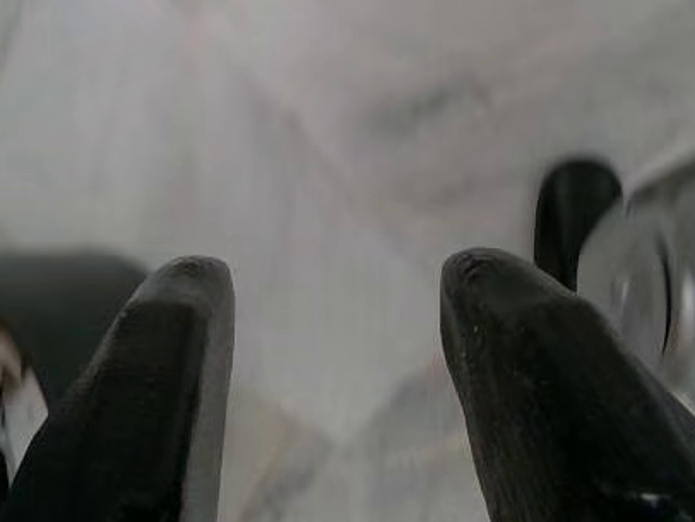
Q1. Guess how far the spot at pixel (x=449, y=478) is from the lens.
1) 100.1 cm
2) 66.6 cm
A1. 2

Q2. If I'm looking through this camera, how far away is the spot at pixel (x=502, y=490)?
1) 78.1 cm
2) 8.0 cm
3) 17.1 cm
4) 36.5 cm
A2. 2

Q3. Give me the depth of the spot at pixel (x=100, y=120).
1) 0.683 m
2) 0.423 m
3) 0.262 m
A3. 1

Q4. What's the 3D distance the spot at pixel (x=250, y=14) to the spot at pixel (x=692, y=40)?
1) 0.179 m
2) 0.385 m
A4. 2

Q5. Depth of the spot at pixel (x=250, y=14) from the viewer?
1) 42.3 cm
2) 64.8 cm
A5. 2

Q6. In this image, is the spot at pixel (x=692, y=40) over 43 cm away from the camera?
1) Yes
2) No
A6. 1

